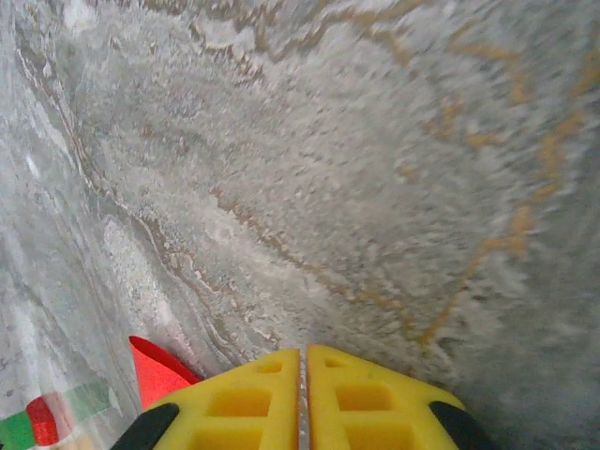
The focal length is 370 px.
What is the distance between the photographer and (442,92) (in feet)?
0.201

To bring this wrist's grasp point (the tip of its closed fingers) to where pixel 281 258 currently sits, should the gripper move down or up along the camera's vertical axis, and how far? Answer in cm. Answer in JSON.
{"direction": "up", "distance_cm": 2.7}

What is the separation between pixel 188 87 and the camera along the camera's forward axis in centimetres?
11.2

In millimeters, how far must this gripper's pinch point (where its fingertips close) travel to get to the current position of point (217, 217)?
51

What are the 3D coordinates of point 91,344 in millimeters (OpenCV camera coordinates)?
(-143, 81, 247)

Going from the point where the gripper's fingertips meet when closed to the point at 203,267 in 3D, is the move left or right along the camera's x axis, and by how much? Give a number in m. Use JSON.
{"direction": "left", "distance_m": 0.034}

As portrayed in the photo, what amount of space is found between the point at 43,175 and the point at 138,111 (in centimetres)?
16.6

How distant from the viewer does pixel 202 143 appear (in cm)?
11.3

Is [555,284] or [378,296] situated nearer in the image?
[555,284]

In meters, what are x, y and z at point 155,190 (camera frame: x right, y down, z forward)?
(-0.056, -0.013, 0.140)

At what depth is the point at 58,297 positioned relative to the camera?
0.291 meters

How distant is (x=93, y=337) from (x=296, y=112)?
23.3 cm

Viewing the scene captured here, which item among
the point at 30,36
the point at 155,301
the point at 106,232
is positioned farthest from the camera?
the point at 30,36

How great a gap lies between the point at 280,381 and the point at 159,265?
0.313 ft

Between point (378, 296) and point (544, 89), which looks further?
point (378, 296)

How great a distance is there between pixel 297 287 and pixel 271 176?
1.15 inches

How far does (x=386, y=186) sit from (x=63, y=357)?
36.4 cm

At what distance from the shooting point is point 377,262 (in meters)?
0.077

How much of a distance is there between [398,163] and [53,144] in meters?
0.233

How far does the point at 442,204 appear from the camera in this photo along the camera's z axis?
0.065 m

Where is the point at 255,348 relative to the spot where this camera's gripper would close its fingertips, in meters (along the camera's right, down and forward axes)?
(-0.015, 0.003, 0.020)

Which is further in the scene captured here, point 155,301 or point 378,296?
point 155,301

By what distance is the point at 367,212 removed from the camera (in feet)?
0.249

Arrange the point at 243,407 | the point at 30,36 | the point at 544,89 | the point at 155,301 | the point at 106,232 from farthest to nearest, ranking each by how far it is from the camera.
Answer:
1. the point at 30,36
2. the point at 106,232
3. the point at 155,301
4. the point at 243,407
5. the point at 544,89

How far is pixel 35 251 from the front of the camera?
323mm

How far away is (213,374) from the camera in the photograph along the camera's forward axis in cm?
13.5

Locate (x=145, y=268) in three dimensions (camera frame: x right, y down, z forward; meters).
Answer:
(-0.068, 0.019, 0.160)
